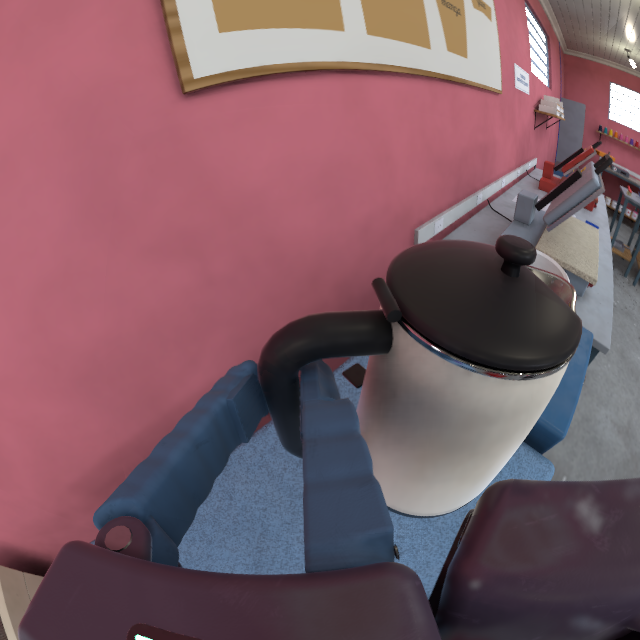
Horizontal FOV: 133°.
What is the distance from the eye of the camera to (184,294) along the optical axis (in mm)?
486

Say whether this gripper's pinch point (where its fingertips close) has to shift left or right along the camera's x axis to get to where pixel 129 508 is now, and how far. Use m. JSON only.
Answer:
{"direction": "left", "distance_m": 0.056}

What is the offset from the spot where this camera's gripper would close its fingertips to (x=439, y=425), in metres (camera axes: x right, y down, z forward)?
(0.070, 0.015, -0.069)

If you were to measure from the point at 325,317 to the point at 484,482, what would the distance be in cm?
16.8

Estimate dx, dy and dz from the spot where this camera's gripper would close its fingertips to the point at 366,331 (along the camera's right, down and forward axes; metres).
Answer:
(0.033, -0.032, -0.059)

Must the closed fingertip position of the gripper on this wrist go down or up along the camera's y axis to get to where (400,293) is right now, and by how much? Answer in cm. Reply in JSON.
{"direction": "up", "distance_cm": 5.0}

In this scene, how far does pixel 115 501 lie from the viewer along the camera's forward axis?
0.206 feet

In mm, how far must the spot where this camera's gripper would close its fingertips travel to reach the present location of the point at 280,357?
60

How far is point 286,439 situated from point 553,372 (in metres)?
0.174

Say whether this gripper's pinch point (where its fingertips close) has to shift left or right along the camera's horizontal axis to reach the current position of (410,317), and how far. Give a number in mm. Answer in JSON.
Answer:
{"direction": "right", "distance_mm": 50}

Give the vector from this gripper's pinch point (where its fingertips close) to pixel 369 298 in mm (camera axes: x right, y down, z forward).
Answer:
(177, -110, 724)

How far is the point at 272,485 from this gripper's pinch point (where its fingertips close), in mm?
337

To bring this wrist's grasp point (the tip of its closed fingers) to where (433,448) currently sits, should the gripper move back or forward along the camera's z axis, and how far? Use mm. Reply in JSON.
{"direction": "back", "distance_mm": 59}

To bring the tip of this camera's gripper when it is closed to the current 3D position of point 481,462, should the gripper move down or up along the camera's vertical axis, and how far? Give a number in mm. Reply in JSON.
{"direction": "down", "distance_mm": 45}

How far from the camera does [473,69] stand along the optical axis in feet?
2.110

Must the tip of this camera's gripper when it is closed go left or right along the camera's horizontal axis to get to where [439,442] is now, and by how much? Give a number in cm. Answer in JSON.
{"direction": "right", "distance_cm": 7.4}

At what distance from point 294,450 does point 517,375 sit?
0.558 feet

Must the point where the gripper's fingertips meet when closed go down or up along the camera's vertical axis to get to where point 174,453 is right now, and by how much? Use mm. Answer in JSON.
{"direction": "down", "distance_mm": 17}

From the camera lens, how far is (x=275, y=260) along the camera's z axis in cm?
59.3

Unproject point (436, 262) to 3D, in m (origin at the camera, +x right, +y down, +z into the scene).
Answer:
(0.063, -0.031, 0.138)
